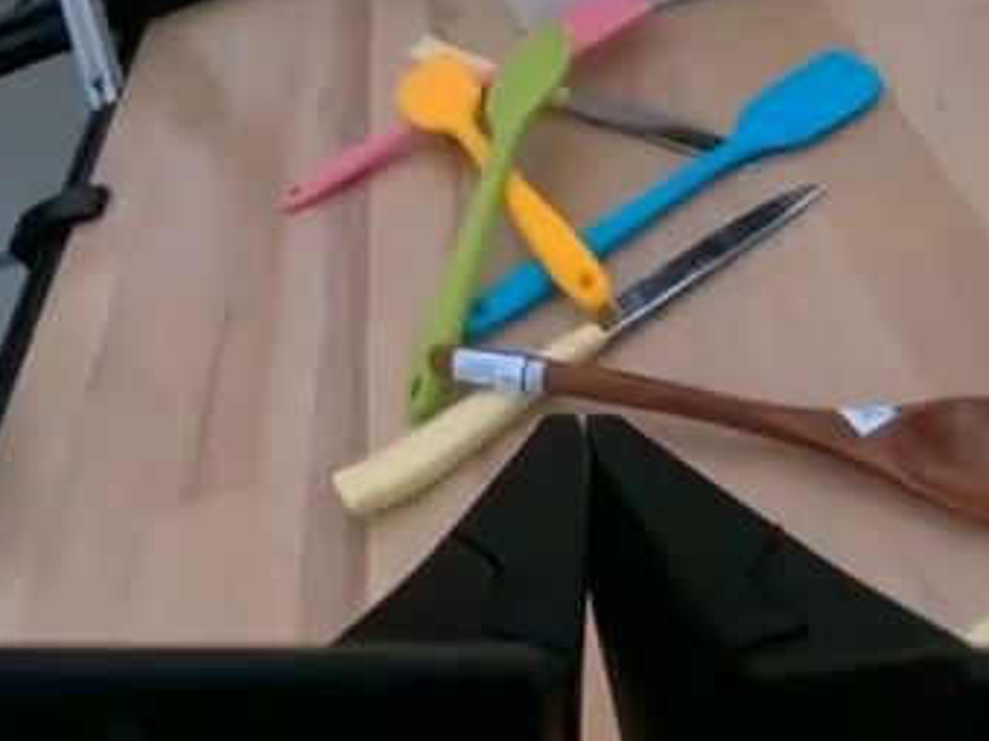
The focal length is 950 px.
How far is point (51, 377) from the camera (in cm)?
45.0
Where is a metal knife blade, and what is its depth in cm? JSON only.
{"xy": [698, 261], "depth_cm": 35.9}
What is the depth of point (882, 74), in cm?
40.4
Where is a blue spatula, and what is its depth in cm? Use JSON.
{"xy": [827, 91], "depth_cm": 40.1}
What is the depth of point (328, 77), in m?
0.569
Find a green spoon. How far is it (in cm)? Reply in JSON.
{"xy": [529, 77], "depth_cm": 42.0}
